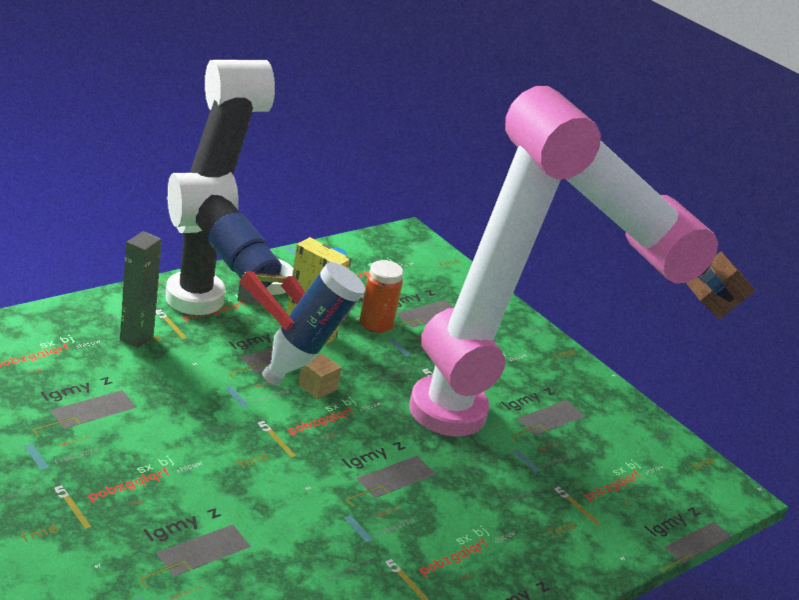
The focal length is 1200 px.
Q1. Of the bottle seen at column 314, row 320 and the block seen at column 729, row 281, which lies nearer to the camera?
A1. the bottle

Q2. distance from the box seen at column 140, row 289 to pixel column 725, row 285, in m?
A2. 1.02 m

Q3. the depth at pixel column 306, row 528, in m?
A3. 1.77 m

